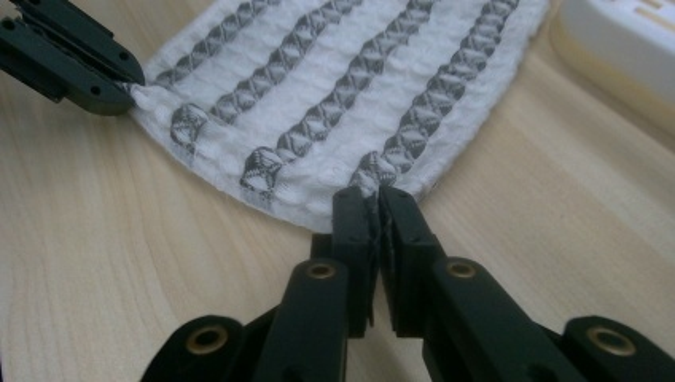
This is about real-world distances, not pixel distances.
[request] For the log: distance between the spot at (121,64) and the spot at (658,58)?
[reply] It's about 20.0 cm.
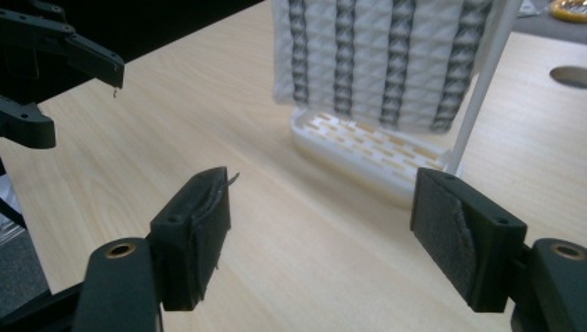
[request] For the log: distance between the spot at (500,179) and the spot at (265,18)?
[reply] It's about 46.7 cm.
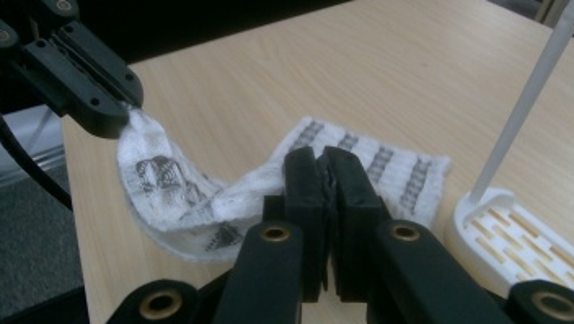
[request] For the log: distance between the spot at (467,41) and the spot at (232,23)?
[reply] It's about 75.3 cm.
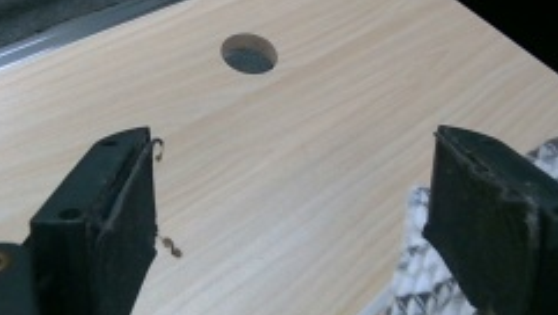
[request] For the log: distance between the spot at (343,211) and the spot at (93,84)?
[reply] It's about 20.9 cm.
